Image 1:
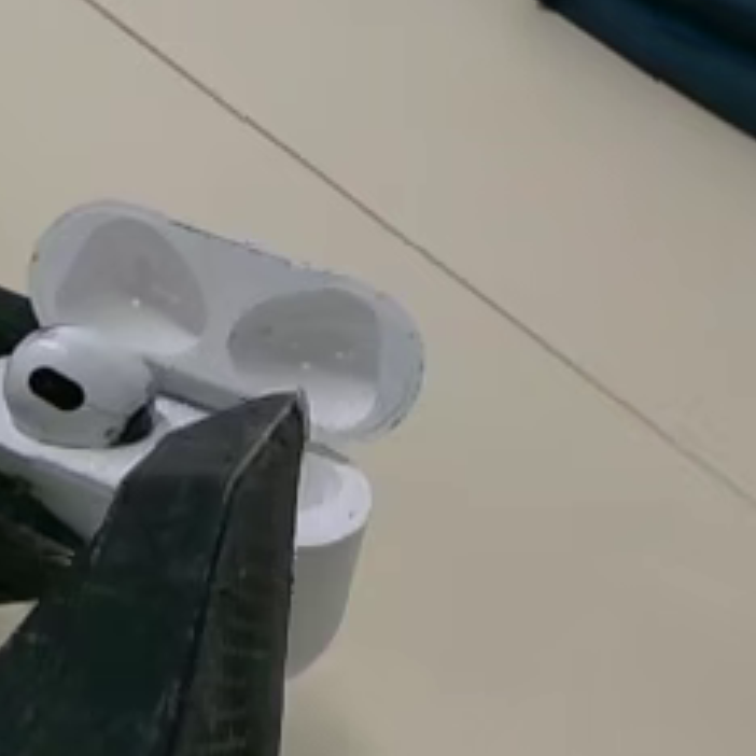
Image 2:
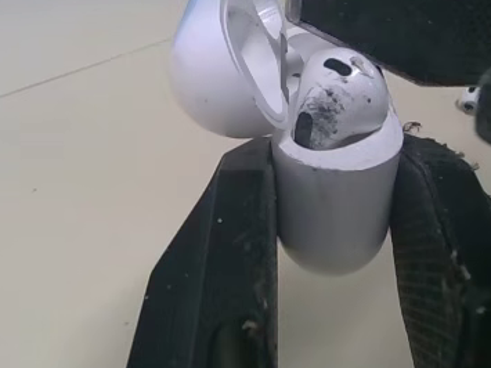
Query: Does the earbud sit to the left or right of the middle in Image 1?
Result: left
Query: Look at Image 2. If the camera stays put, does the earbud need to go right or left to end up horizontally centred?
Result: left
